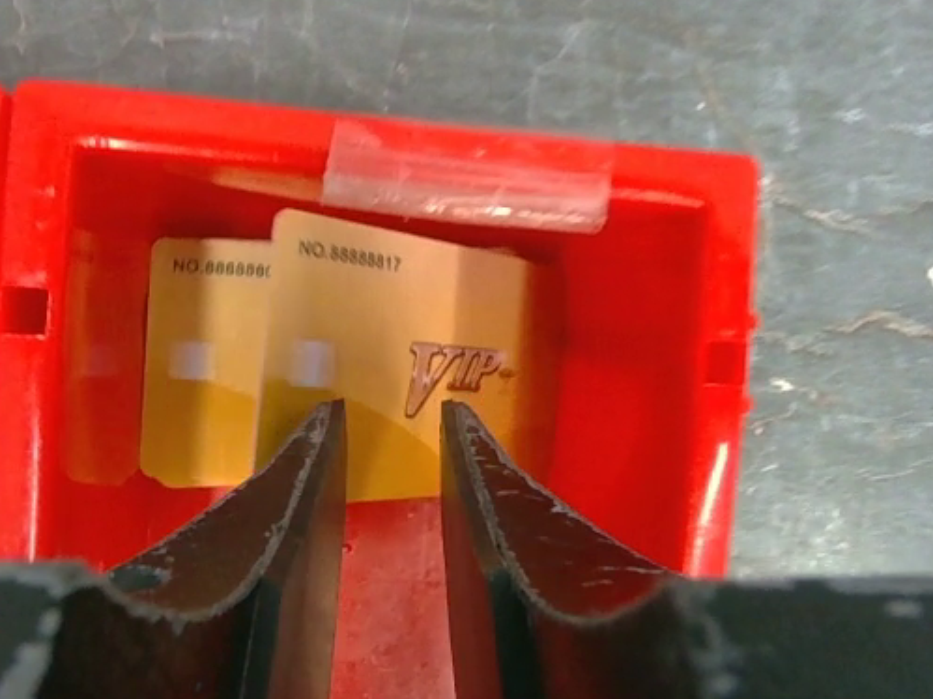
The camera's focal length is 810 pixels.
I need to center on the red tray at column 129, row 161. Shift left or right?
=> Left.
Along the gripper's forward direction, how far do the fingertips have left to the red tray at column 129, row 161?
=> 20 mm.
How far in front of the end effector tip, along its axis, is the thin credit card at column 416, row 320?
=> 26 mm.
